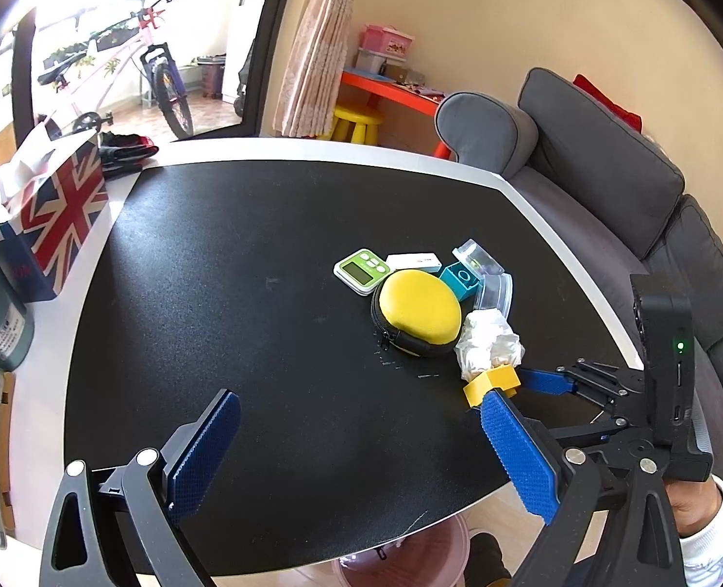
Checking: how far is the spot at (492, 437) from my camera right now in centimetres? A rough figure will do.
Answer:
approx. 10 cm
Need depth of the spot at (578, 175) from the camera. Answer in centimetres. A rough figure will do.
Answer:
approx. 87 cm
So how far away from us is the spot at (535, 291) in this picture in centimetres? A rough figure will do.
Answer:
approx. 34 cm
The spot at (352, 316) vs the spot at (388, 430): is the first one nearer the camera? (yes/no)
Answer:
no
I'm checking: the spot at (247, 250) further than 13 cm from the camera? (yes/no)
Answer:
yes
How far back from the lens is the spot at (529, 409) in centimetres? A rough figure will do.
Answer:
approx. 22 cm
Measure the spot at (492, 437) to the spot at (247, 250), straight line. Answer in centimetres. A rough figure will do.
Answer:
approx. 24 cm
